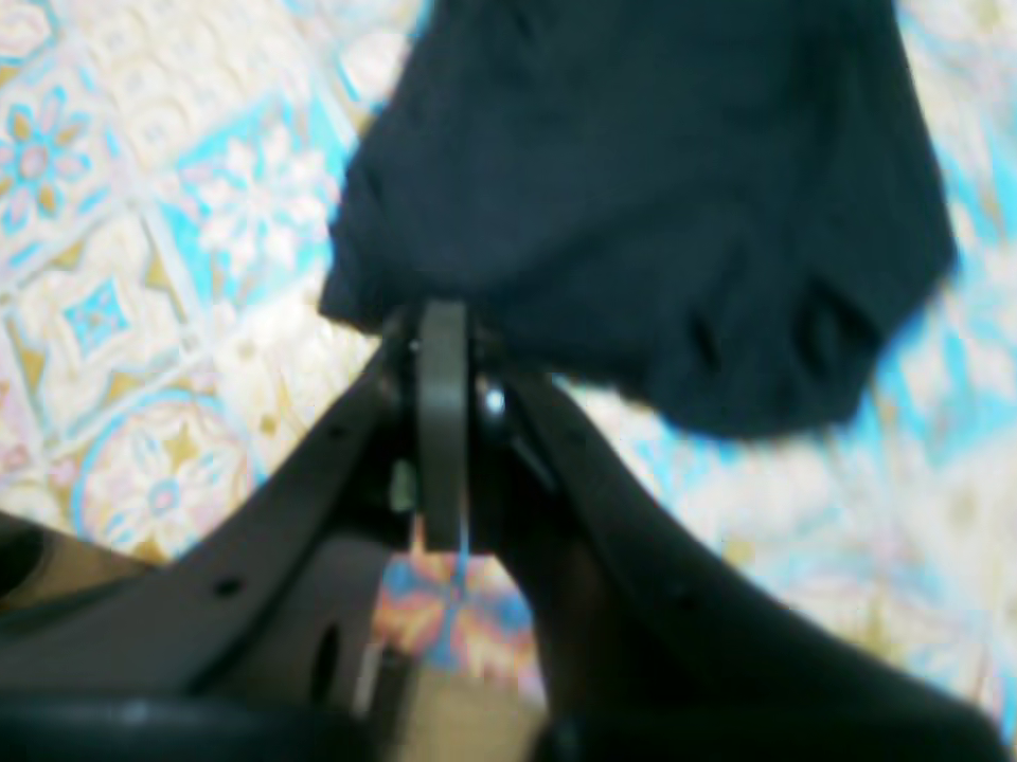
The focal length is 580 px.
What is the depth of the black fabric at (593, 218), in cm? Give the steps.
Actual size ≈ 20.9 cm
Edges: (335, 218), (946, 218)
Size in pixels = 946 − 335 = 611 px
Depth = focal length × actual size ÷ size in pixels = 580 × 20.9 ÷ 611 = 19.8 cm
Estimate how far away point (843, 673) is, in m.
0.048
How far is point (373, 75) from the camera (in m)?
0.238
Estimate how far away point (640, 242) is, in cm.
20.3
